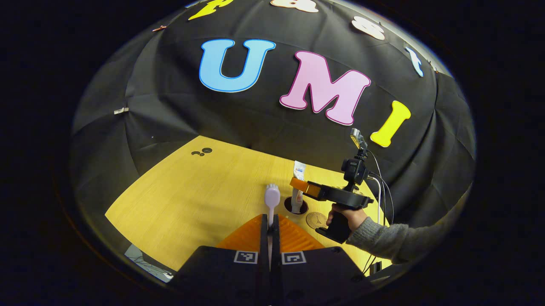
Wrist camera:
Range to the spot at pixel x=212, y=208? 35.7cm.
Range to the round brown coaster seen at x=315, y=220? 41.6cm.
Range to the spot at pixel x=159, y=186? 34.0cm.
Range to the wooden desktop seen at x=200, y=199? 37.0cm.
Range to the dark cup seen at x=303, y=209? 45.6cm.
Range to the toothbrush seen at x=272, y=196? 12.5cm.
